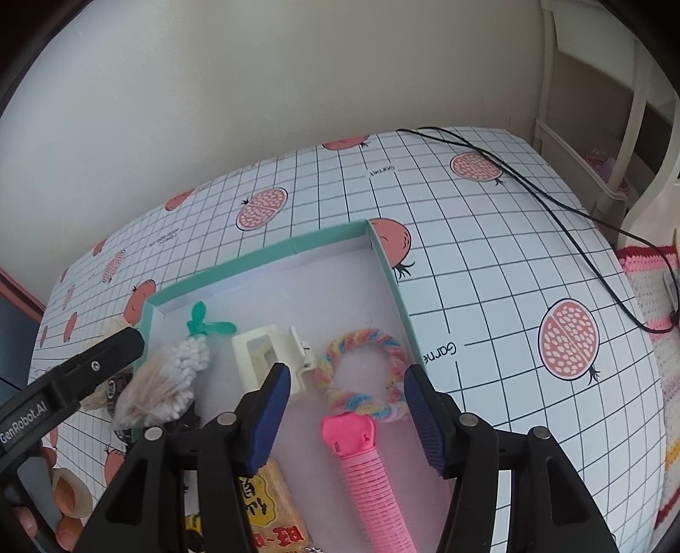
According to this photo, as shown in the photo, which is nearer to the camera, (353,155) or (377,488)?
(377,488)

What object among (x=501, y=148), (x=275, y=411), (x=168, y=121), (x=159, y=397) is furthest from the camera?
(x=168, y=121)

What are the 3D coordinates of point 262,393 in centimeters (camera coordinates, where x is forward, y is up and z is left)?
(9.0, -3.5, 3.1)

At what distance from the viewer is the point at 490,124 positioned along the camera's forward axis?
328mm

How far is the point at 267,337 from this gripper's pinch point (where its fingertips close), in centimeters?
6.1

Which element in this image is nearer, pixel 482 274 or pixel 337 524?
pixel 337 524

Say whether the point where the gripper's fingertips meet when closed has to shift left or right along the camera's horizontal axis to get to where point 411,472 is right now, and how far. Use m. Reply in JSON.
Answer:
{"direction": "right", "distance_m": 0.038}

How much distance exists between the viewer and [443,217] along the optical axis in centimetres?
21.8

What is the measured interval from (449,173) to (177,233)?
14.11 inches

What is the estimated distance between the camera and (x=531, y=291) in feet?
0.546

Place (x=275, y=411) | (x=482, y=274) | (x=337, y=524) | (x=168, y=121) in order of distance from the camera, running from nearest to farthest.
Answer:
(x=275, y=411), (x=337, y=524), (x=482, y=274), (x=168, y=121)

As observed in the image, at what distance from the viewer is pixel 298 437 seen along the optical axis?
0.491 ft

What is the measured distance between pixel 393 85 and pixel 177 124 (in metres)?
0.359

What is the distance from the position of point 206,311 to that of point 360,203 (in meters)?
0.179

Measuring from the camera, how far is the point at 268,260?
20.7 centimetres

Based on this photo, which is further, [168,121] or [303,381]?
[168,121]

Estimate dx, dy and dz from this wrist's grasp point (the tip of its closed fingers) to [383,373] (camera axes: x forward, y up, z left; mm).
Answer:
(31, -10, -24)

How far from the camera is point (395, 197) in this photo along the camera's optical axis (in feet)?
0.795

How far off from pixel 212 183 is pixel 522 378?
0.454 meters

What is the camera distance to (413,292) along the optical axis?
188 millimetres

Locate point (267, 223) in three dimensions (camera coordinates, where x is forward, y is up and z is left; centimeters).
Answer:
(26.2, 8.2, 8.3)

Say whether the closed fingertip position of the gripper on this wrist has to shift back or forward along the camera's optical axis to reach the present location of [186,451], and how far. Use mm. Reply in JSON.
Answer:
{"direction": "back", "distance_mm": 68}

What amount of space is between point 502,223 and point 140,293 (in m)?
0.420

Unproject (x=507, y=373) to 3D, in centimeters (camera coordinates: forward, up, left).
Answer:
(14.4, -4.9, -10.8)

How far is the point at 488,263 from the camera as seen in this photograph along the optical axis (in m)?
0.186

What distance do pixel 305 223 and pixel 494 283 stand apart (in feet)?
0.590

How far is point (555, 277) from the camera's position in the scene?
16.6cm
